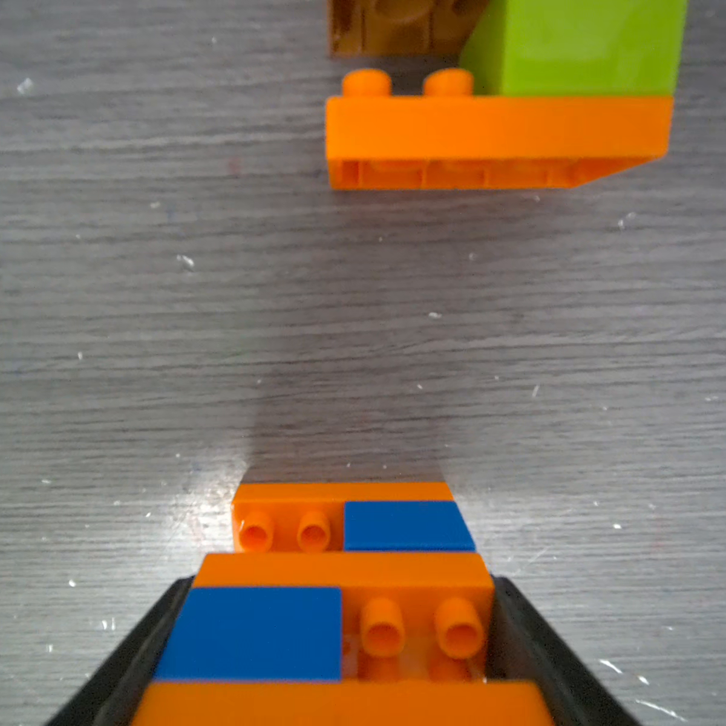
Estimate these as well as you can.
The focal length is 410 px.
The lime green brick at 541,46 lies to the gripper's right.
The orange-and-blue lego assembly at 356,621 lies roughly 1 centimetre from the fingertips.
The sideways correction needed to align the end effector with the blue square brick at 247,633 is 2 centimetres left.
The gripper-frame vertical offset from the gripper line to the lime green brick at 541,46 comes out to 10 centimetres up.
